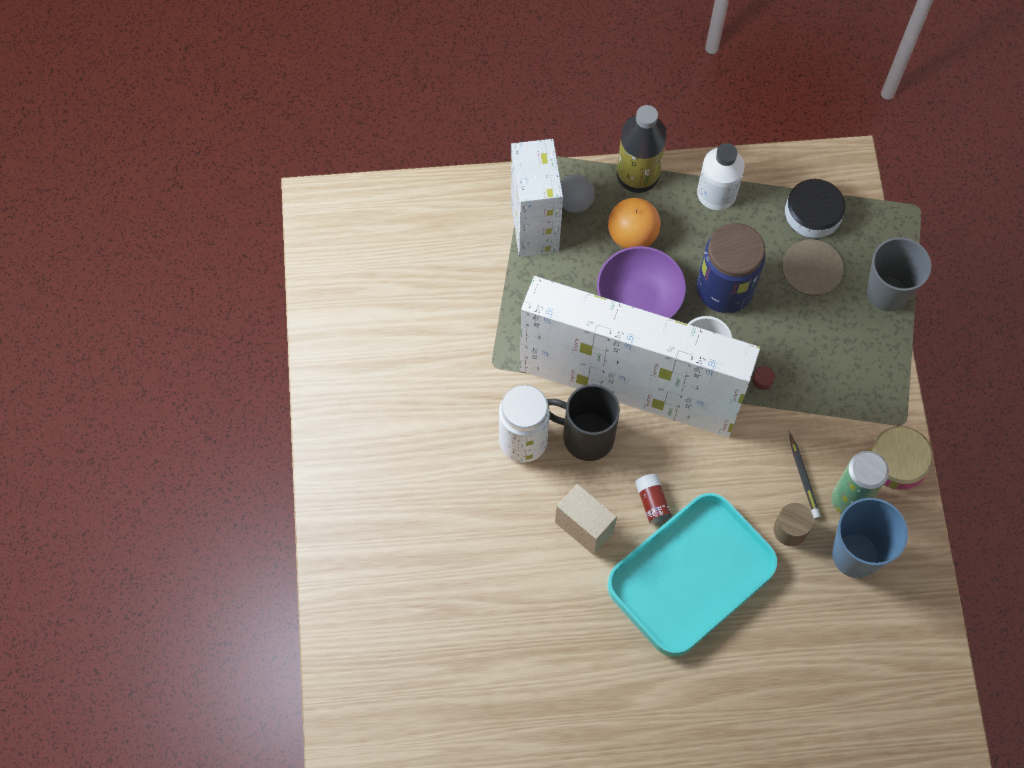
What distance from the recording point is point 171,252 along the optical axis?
3389 mm

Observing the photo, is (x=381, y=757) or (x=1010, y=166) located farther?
(x=1010, y=166)

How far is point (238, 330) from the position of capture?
10.916ft

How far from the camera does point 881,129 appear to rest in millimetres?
3506

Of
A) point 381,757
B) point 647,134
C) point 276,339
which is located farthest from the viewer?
point 276,339

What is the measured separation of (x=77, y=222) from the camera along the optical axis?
3413 millimetres

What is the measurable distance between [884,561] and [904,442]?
18.3 centimetres

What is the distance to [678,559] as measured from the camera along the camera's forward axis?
2.312 meters

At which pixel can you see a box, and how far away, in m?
(536, 197), 2.325 m

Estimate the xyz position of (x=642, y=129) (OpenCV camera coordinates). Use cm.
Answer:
(18.5, -36.0, 239.1)

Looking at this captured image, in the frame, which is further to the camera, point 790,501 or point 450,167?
point 450,167

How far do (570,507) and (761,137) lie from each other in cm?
147.5

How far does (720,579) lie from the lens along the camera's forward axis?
2.302 metres

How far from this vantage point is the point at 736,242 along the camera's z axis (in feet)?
7.695

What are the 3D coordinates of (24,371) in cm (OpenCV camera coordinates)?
(-95.0, -2.4, 329.2)

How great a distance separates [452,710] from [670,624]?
1.032 feet

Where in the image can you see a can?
[860, 479]

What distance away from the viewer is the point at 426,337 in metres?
2.435

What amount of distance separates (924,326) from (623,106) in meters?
0.767
